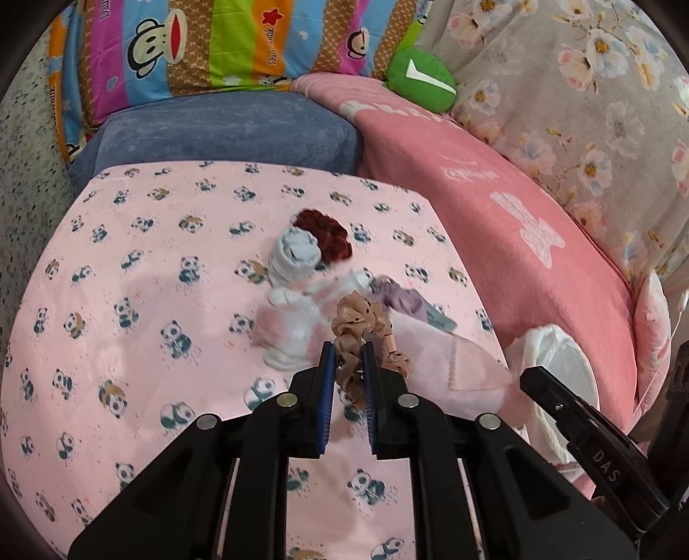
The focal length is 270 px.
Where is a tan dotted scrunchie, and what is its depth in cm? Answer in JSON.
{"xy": [360, 319], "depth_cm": 13.8}
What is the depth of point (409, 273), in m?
0.344
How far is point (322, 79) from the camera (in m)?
0.750
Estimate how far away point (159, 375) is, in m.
0.177
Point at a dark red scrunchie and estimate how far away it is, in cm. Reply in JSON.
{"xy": [331, 236], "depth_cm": 29.7}
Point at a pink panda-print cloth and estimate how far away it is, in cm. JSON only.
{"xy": [147, 288], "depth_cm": 21.7}
